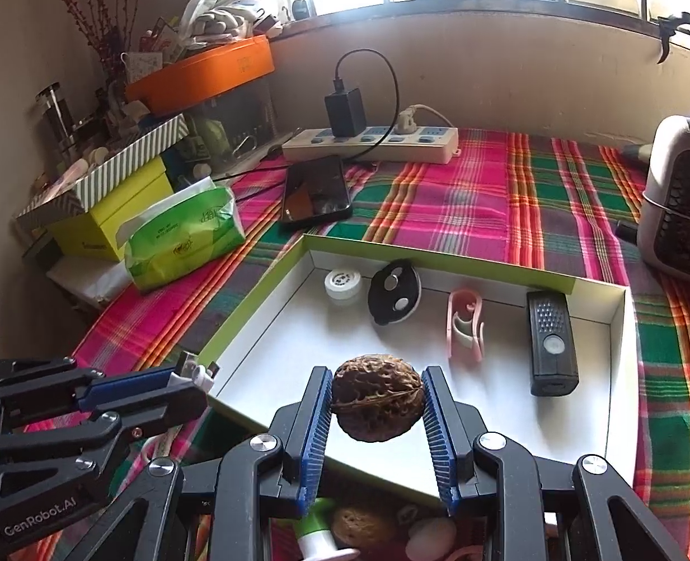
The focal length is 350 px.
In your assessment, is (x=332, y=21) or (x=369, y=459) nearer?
(x=369, y=459)

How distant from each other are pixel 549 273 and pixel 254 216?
32.0 centimetres

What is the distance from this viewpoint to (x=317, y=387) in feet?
0.341

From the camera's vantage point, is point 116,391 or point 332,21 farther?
point 332,21

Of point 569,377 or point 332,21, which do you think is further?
point 332,21

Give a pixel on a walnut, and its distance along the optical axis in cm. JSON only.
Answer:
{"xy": [377, 397], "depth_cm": 9.9}

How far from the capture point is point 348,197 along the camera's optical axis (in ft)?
1.166

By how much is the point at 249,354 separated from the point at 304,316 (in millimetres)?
49

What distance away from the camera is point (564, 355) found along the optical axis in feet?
0.513

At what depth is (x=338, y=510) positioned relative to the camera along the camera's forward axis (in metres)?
0.128

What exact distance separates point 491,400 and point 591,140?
48.7 centimetres

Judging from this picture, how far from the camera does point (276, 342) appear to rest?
240mm

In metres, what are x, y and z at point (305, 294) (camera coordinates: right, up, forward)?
(-0.031, -0.011, 0.271)

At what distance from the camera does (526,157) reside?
0.384 meters

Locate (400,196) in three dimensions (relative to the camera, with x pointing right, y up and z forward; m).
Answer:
(0.058, 0.088, 0.352)

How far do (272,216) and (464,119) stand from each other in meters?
0.357

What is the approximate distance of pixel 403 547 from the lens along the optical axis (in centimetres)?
12.7

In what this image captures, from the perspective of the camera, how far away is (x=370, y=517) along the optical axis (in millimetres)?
122
